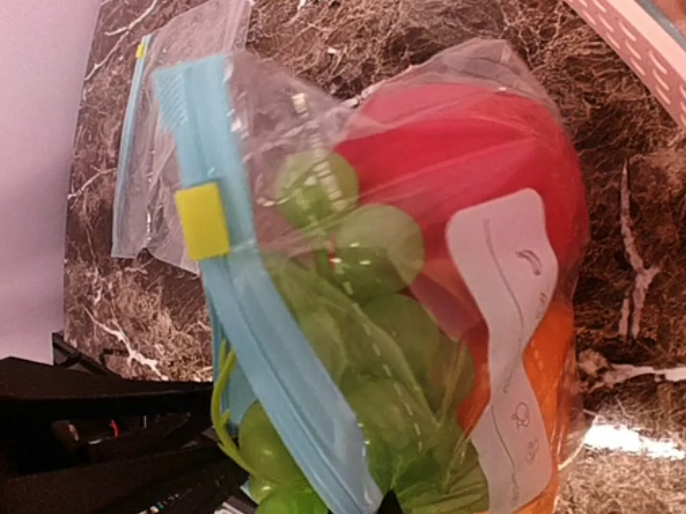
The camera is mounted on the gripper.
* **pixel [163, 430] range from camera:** 5.6 in
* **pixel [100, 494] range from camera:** 3.7 in
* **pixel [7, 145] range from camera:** 19.6 in
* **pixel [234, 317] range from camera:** 2.9 in
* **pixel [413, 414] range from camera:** 3.4 in
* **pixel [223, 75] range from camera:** 3.0 in
